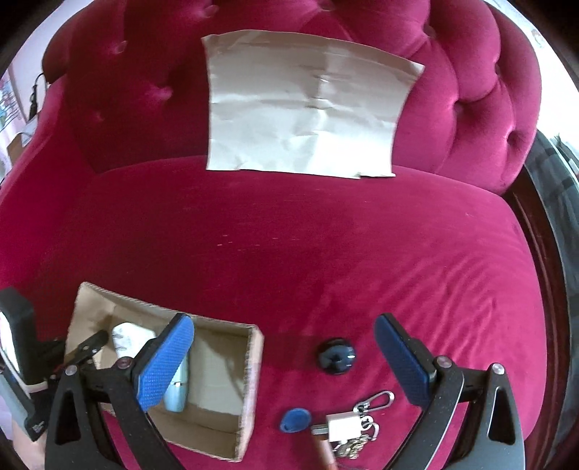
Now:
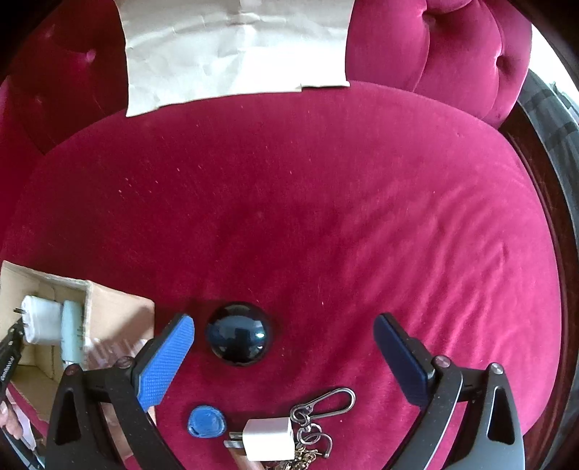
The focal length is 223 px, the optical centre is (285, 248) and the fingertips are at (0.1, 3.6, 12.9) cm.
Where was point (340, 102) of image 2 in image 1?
[387, 191]
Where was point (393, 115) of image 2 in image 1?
[424, 202]
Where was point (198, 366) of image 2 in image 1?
[291, 380]
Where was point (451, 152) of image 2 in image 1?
[462, 232]
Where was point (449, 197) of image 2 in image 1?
[455, 269]
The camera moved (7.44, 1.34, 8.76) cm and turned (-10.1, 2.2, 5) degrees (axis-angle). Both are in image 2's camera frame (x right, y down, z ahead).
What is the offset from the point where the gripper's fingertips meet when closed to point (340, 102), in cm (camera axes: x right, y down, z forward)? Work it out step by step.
In image 1: (387, 191)
Lens distortion: too large to triangulate
Depth by eye: about 20.4 cm
Right of the camera: about 6.1 cm
Down from the camera: about -16.4 cm
Offset = (right, down, depth) - fingertips = (6.1, -16.4, 20.4) - (0.1, 3.6, 12.9) = (6.0, -20.0, 7.5) cm
Between the fingers? no
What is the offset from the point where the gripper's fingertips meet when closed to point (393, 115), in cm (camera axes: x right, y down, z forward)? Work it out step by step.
In image 1: (424, 202)
Lens distortion: too large to triangulate
Depth by eye: about 20.4 cm
Right of the camera: about 12.7 cm
Down from the camera: about -15.6 cm
Offset = (right, down, depth) - fingertips = (12.7, -15.6, 20.4) - (0.1, 3.6, 12.9) = (12.6, -19.2, 7.5) cm
Between the fingers? no
